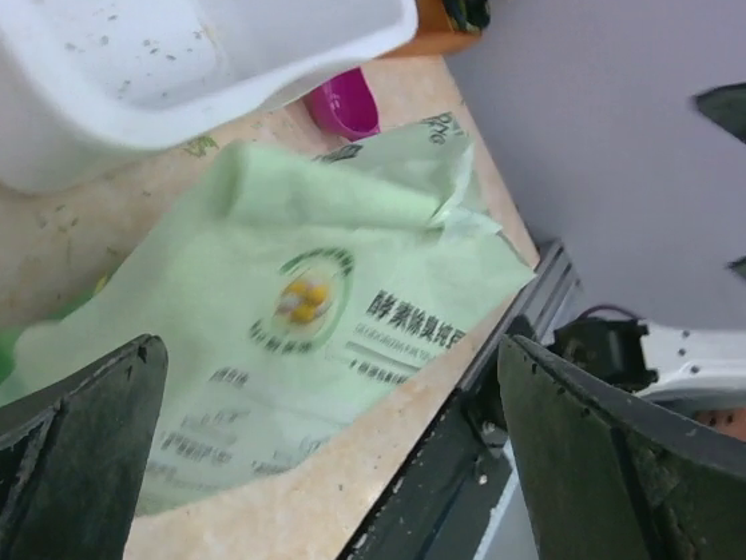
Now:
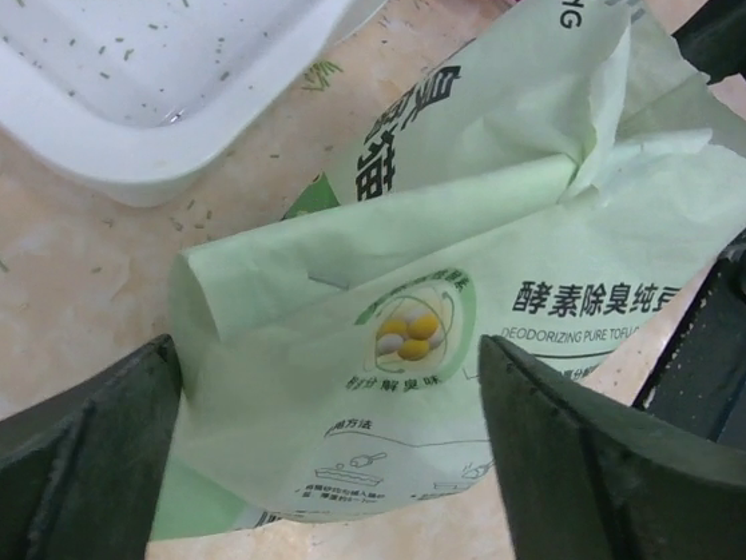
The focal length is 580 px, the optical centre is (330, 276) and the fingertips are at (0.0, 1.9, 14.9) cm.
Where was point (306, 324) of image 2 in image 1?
[264, 243]
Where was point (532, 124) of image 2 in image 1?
[415, 176]
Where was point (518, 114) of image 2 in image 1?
[406, 169]
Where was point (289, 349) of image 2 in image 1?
[242, 262]
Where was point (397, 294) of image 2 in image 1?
[311, 258]
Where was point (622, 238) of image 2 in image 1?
[441, 280]
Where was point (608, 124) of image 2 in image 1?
[461, 186]
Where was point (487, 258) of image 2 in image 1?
[370, 255]
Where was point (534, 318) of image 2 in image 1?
[379, 322]
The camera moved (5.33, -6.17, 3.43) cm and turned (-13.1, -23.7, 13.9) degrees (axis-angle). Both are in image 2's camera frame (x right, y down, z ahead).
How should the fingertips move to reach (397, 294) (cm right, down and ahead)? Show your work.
In image 1: (311, 258)
Lens distortion: small
Corrected for the turn = (311, 258) rotated by (13.1, 23.7, -13.9) degrees = (543, 89)
Parallax in y = 89 - 294 = -205 px
Pixels from centre = 89 - 276 = -187 px
Depth = (focal length * move down - pixels from centre * move ahead) / parallax = (580 * (-6.17) - (-187) * 3.43) / (-205) = (-3578.6 - (-641.41)) / (-205) = -2937.19 / (-205) = 14.3 cm
Right of the camera = (x - centre x) * depth / focal length = (397 - 330) * 14.3 / 580 = 1.7 cm
Down from the camera = (y - centre y) * depth / focal length = (294 - 276) * 14.3 / 580 = 0.4 cm
From the fingertips = (right, down, depth) - fingertips = (1.7, 0.4, 14.3) - (0.0, 1.9, 14.9) = (1.7, -1.5, -0.6) cm
Between the fingers? maybe
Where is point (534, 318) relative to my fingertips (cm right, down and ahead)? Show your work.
In image 1: (379, 322)
Lens distortion: small
Corrected for the turn = (379, 322) rotated by (13.1, 23.7, -13.9) degrees = (640, 137)
Parallax in y = 137 - 318 = -181 px
Pixels from centre = 137 - 276 = -139 px
Depth = (focal length * move down - pixels from centre * move ahead) / parallax = (580 * (-6.17) - (-139) * 3.43) / (-181) = (-3578.6 - (-476.77)) / (-181) = -3101.83 / (-181) = 17.1 cm
Right of the camera = (x - centre x) * depth / focal length = (534 - 330) * 17.1 / 580 = 6.0 cm
Down from the camera = (y - centre y) * depth / focal length = (318 - 276) * 17.1 / 580 = 1.2 cm
From the fingertips = (right, down, depth) - fingertips = (6.0, 1.2, 17.1) - (0.0, 1.9, 14.9) = (6.0, -0.7, 2.2) cm
Between the fingers? no
